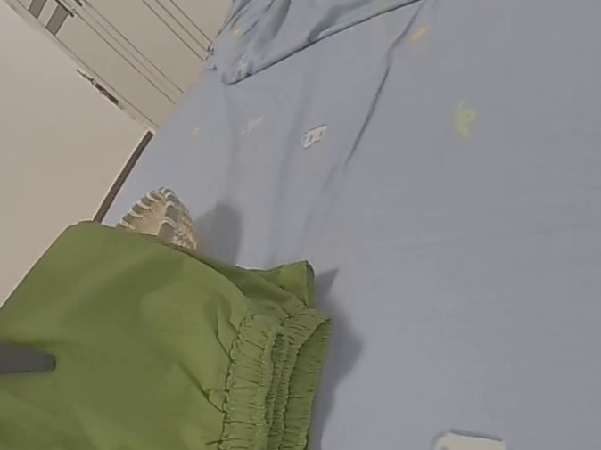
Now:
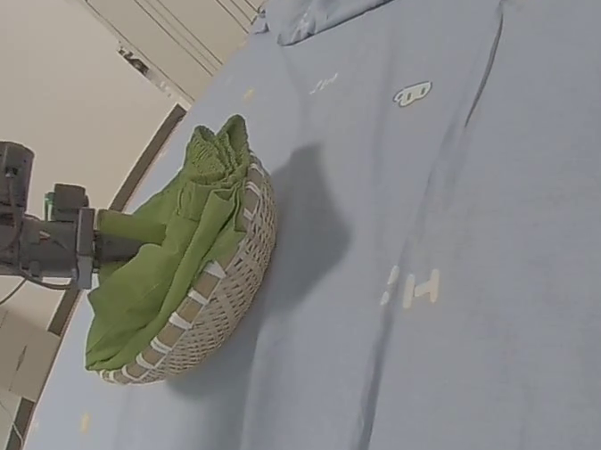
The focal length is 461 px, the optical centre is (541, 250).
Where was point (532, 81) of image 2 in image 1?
[399, 123]
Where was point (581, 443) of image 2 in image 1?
[384, 432]
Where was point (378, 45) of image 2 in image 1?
[297, 88]
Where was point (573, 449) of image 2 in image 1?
[378, 437]
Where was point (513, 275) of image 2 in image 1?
[356, 296]
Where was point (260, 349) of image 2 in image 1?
hidden
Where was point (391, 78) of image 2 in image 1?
[300, 121]
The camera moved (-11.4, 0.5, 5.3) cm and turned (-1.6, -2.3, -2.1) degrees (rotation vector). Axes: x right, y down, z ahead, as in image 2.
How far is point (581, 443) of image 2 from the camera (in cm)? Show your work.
Match in image 1: (384, 432)
Lens distortion: too large to triangulate
Depth by eye ≈ 22.8 cm
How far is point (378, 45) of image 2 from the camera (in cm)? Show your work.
Match in image 1: (297, 88)
Lens distortion: too large to triangulate
Depth by eye ≈ 59.7 cm
